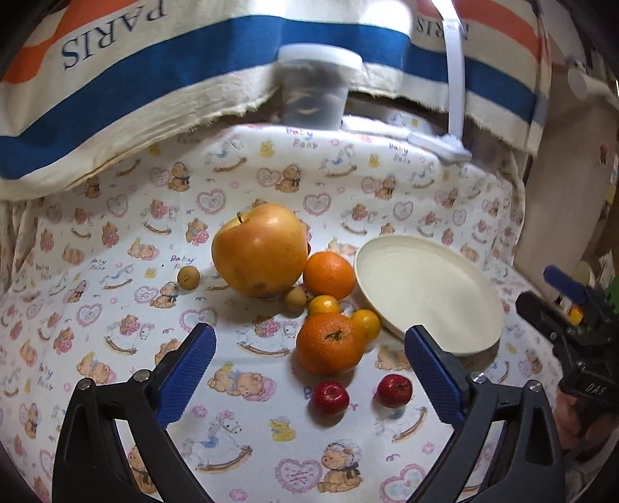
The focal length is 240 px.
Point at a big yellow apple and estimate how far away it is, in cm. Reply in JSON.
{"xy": [259, 250], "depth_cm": 17.5}
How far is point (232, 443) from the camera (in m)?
0.113
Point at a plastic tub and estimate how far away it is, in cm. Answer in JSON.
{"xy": [319, 72], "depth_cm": 20.7}
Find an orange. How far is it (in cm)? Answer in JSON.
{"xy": [329, 343], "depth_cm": 15.1}
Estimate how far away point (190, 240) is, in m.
0.271
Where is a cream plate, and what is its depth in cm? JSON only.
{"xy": [413, 280], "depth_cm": 27.0}
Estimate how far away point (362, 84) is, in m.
0.260
